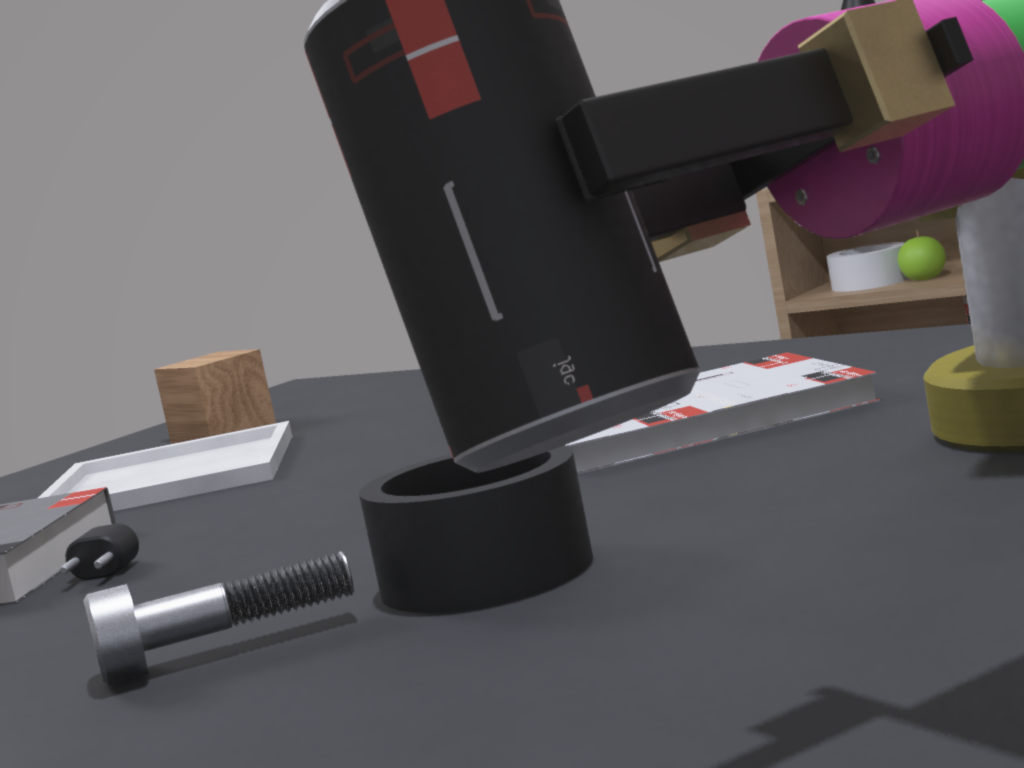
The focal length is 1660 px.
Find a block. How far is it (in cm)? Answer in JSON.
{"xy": [215, 395], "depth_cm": 126.3}
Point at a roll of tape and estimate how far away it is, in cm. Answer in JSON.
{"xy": [475, 531], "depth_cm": 68.2}
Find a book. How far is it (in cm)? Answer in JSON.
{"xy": [731, 408], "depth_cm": 92.3}
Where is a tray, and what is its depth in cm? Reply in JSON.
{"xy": [181, 465], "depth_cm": 117.3}
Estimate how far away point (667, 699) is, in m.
0.54
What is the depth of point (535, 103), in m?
0.40
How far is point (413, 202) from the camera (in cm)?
40.0
